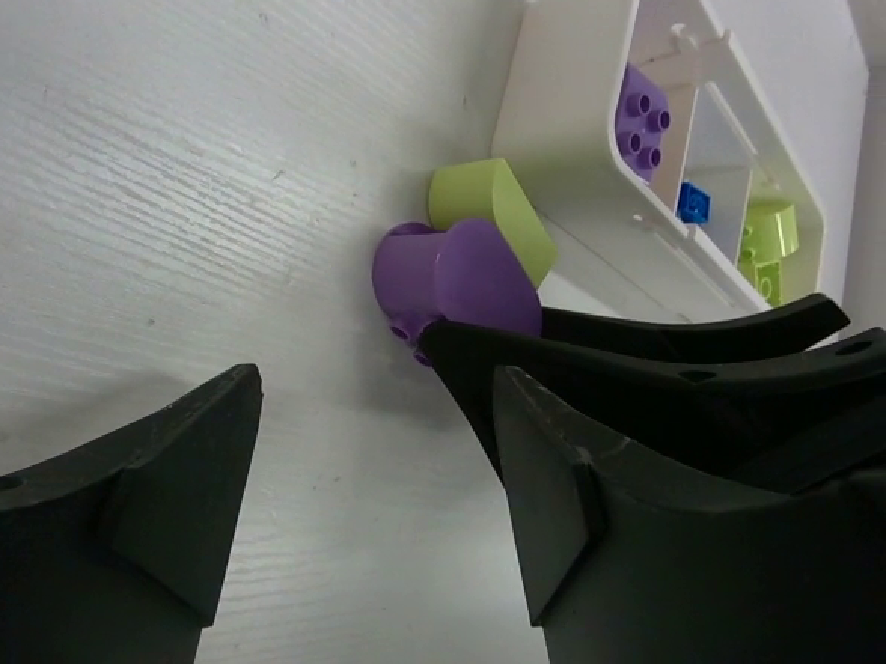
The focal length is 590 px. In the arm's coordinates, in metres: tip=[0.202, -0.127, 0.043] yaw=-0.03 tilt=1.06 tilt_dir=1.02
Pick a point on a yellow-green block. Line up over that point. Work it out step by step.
Yellow-green block: at (475, 190)
Where the gripper would land: (288, 360)
Offset right in the image ≈ 0.059 m
Offset up in the image ≈ 0.056 m
Image right, in the arm's axes = (cos(yaw), sin(yaw)) = (cos(-0.03), sin(-0.03)) = (1.000, -0.030)
Image up, in the arm's axes = (-sin(yaw), cos(yaw)) = (0.030, 1.000)
Move = offset right × image right + offset up × image up = 0.059 × (1.000, -0.030) + 0.056 × (0.030, 1.000) = (0.061, 0.054) m
New position = tip + move = (0.202, -0.127) + (0.061, 0.054) = (0.263, -0.073) m
Distance to move = √(0.061² + 0.054²) = 0.081 m
Lined up already (within 0.02 m)? 0.081 ≥ 0.02, so no
